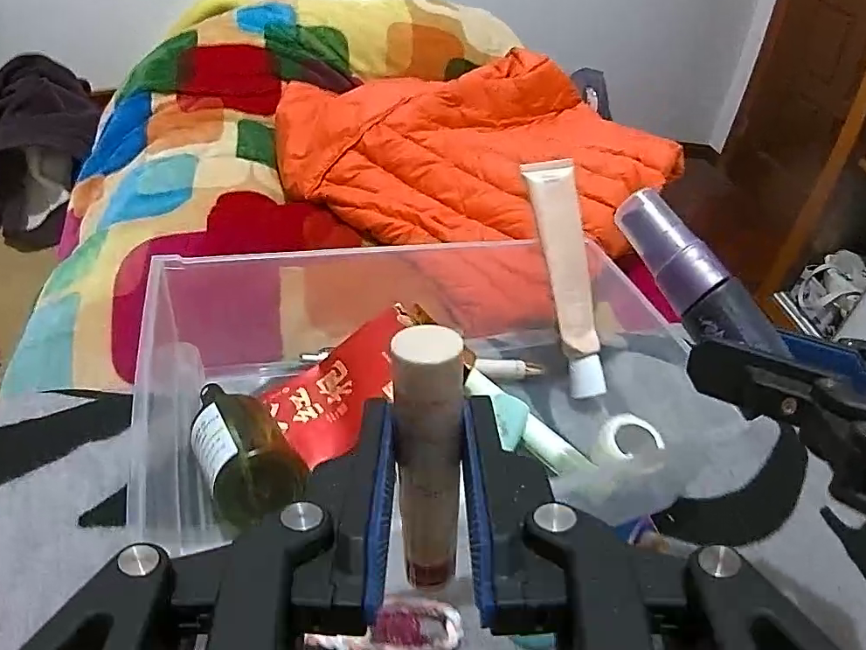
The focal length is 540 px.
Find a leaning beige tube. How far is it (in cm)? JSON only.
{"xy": [558, 275], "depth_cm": 30.7}
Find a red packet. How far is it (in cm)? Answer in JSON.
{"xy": [336, 397], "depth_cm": 26.6}
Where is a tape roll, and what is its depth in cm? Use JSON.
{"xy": [633, 441], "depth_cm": 26.5}
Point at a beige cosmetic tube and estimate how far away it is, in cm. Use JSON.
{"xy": [425, 415], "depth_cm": 11.0}
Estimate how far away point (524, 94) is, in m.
0.667
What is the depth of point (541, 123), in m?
0.688
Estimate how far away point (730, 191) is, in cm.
216.1
